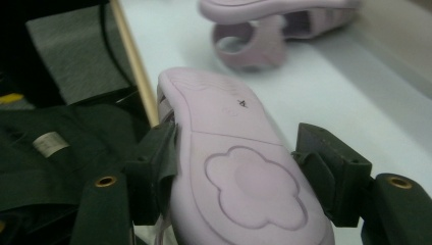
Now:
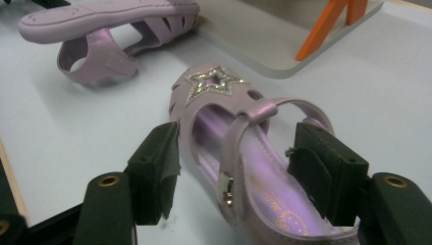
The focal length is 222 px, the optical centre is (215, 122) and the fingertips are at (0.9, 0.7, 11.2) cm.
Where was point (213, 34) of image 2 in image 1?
[366, 32]
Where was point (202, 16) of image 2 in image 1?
[358, 13]
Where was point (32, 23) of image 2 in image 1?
[218, 3]
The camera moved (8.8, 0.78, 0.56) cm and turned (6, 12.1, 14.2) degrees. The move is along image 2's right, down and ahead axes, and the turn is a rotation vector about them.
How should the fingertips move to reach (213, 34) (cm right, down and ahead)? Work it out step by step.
Match in image 1: (366, 32)
Lens distortion: small
Corrected for the turn = (366, 32) rotated by (-6, -12.1, -14.2) degrees = (282, 41)
Shift in x = 282 - 213 = 69 px
Pixels from centre = 282 - 215 = 67 px
Depth = (focal length * move right - pixels from centre * move ahead) / shift = (222 * 8.8 - 67 * 0.56) / 69 = (1953.6 - 37.52) / 69 = 1916.08 / 69 = 27.8 cm
Right of the camera = (x - centre x) * depth / focal length = (213 - 215) * 27.8 / 222 = -0.3 cm
Down from the camera = (y - centre y) * depth / focal length = (34 - 122) * 27.8 / 222 = -11.0 cm
Offset = (right, down, depth) - fingertips = (-0.3, -11.0, 27.8) - (0.9, 0.7, 11.2) = (-1.2, -11.7, 16.6) cm
Between the fingers? no
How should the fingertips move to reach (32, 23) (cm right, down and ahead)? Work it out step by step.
Match in image 1: (218, 3)
Lens distortion: small
Corrected for the turn = (218, 3) rotated by (-6, -12.1, -14.2) degrees = (146, 37)
Shift in x = 146 - 32 = 114 px
Pixels from centre = 146 - 215 = -69 px
Depth = (focal length * move right - pixels from centre * move ahead) / shift = (222 * 8.8 - (-69) * 0.56) / 114 = (1953.6 - (-38.64)) / 114 = 1992.24 / 114 = 17.5 cm
Right of the camera: about -14.6 cm
Down from the camera: about -7.8 cm
Offset = (right, down, depth) - fingertips = (-14.6, -7.8, 17.5) - (0.9, 0.7, 11.2) = (-15.5, -8.5, 6.3) cm
Between the fingers? no
